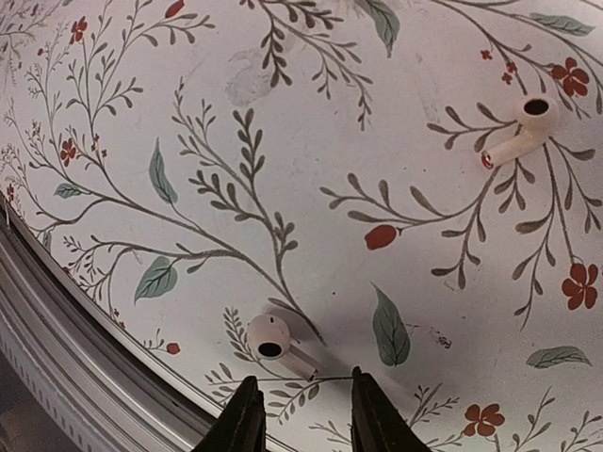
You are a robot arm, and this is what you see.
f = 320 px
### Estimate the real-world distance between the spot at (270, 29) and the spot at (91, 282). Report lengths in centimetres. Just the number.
15.0

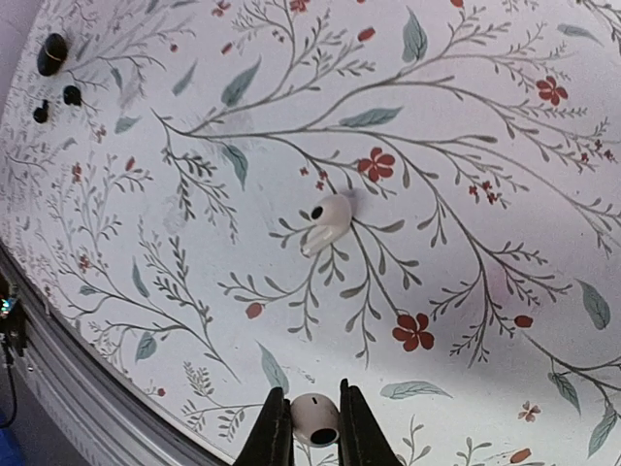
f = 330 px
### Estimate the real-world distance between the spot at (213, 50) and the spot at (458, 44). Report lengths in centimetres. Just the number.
13.7

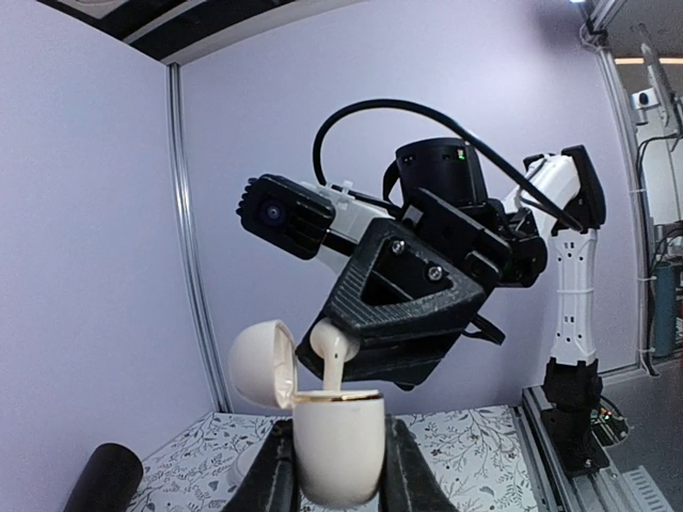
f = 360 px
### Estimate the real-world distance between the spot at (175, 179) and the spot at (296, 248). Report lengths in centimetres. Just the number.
77.2

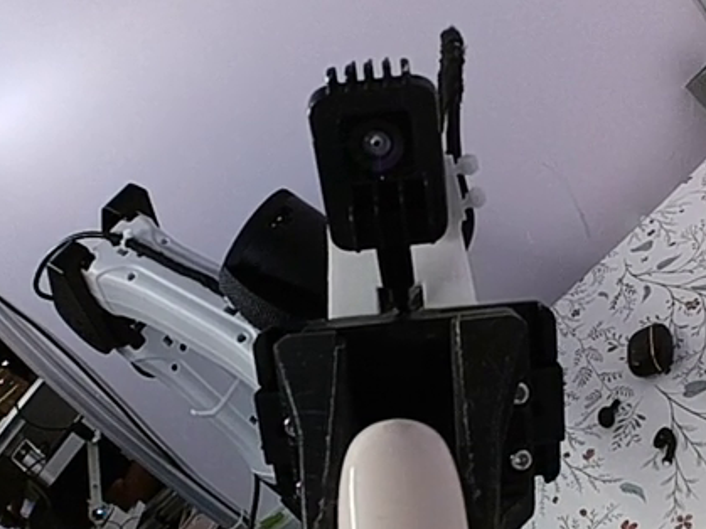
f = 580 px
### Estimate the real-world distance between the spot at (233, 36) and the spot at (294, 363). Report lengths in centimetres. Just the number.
59.8

